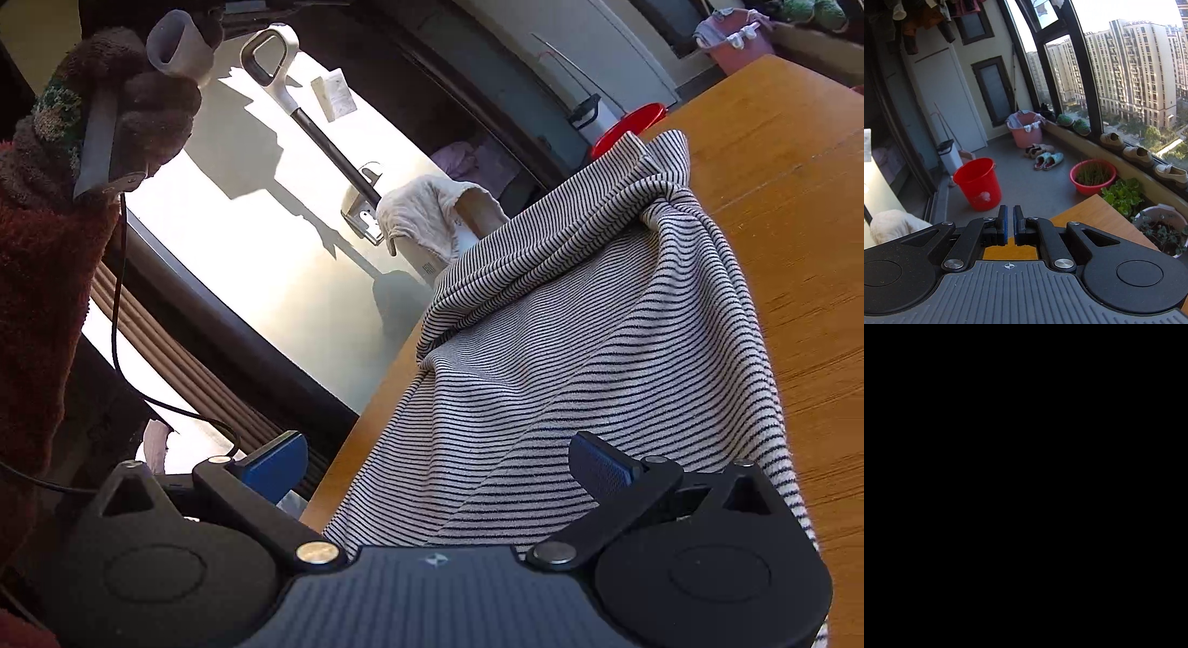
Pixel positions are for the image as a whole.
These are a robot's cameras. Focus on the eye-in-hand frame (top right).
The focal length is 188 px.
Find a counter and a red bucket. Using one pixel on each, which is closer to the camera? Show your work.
Counter: pixel (1095, 219), depth ≈ 44.5 cm
Red bucket: pixel (978, 184), depth ≈ 128.9 cm
Depths: 44.5 < 128.9
Closer to the camera: counter
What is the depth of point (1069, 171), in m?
1.54
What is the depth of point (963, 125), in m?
2.45
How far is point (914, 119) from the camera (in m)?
2.09
